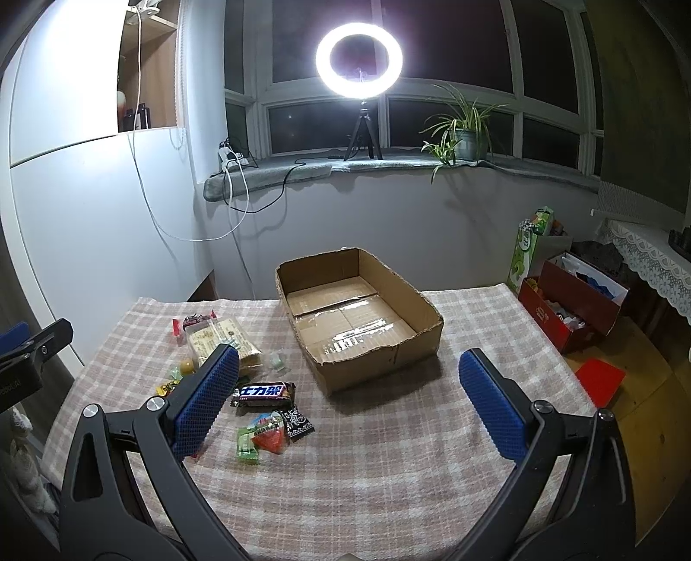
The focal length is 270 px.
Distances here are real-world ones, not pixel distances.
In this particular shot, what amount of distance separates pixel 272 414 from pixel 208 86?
103.6 cm

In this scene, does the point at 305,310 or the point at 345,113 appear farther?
the point at 345,113

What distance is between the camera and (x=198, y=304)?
1.486 feet

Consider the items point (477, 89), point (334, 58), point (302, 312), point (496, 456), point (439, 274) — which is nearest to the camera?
point (496, 456)

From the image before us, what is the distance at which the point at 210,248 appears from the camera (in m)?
0.842

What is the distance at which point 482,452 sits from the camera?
19.5 centimetres

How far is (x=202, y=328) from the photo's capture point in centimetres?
34.8

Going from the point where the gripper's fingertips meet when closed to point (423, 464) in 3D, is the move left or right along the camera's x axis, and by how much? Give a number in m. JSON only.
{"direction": "right", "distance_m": 0.071}

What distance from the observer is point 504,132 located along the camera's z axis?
50.80 inches

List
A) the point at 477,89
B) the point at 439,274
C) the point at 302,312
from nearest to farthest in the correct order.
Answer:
the point at 302,312
the point at 439,274
the point at 477,89

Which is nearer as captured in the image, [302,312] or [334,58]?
[302,312]

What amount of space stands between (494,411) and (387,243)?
77.3 centimetres

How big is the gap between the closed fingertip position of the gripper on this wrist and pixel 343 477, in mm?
167

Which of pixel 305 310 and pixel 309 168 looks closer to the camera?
pixel 305 310

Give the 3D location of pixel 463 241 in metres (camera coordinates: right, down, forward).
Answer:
(0.385, -0.102, 0.822)

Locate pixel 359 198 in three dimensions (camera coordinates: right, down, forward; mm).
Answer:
(35, -219, 764)

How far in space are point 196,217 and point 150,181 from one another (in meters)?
0.247

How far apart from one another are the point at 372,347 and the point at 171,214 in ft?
2.147

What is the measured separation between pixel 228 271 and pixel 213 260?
0.216 feet

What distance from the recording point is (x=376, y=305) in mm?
433

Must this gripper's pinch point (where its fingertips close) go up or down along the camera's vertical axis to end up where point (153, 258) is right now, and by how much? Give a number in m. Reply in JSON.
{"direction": "up", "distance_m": 0.072}

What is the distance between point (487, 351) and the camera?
32.1 centimetres

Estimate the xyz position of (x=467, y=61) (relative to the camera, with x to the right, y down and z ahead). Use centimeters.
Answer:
(72.0, -126.3, 108.6)

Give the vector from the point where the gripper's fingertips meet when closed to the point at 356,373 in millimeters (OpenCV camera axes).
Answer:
(9, 72, 144)

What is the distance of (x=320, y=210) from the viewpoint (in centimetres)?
78.2

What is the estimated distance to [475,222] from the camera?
0.790 meters

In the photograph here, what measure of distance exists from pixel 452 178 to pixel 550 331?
551 millimetres
